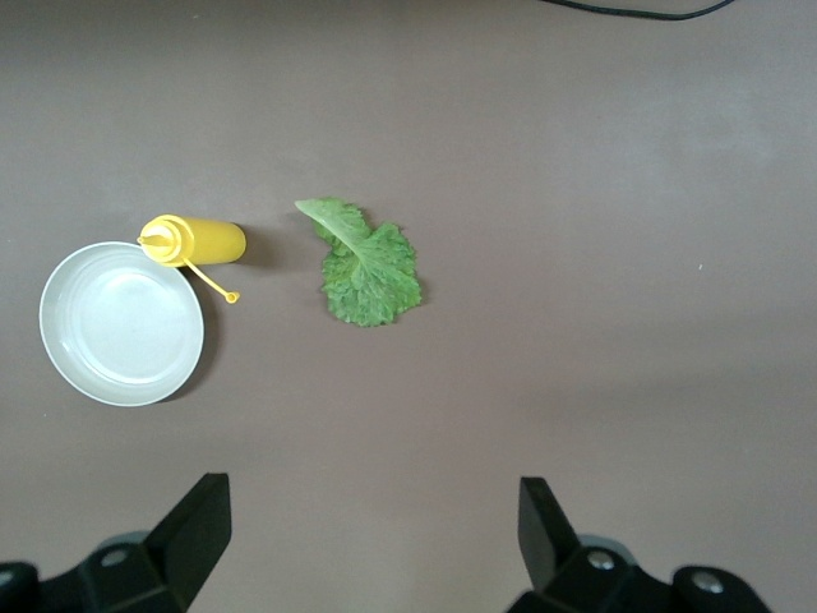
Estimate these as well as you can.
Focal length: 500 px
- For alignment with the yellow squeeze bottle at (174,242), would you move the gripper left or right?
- Hmm, left.
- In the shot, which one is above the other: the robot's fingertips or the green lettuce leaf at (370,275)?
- In the shot, the green lettuce leaf at (370,275) is above the robot's fingertips.
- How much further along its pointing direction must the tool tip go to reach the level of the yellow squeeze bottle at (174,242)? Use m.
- It's 0.29 m.
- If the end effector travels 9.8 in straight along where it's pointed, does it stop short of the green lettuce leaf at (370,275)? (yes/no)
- Yes
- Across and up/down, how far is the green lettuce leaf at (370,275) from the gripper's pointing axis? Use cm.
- Go 3 cm to the left and 5 cm up.
